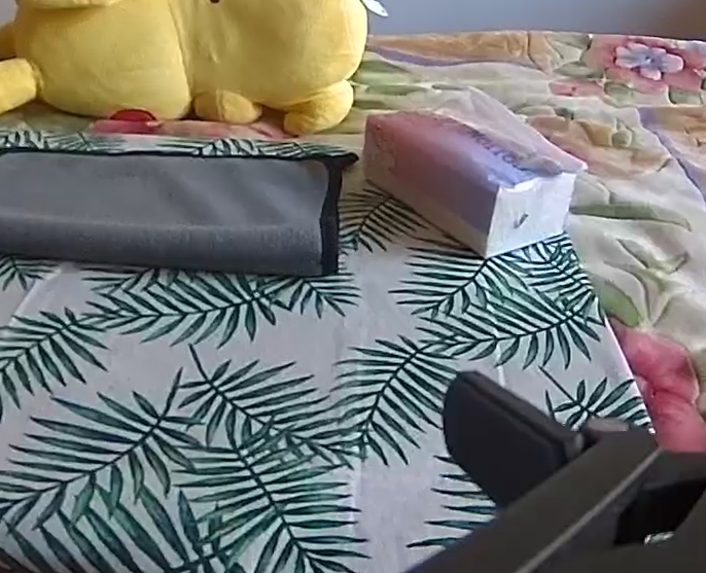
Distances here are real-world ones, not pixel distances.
distance from point (509, 56) to point (621, 262) is roughly 507 mm
As far as I can tell, point (558, 281) is 501 mm from the camera.
In this image, the depth of point (624, 114) is roughly 842 mm.
The estimated distance from point (558, 281) to point (99, 455) is 315 mm.
Point (99, 455) is at a depth of 328 mm.
Out of point (621, 262) and point (428, 4), closest to the camera is point (621, 262).
The distance separating point (624, 114) and point (428, 4) is roughly 953 mm.
When point (206, 302) and point (509, 56) are compared by distance to the camera, the closer is point (206, 302).
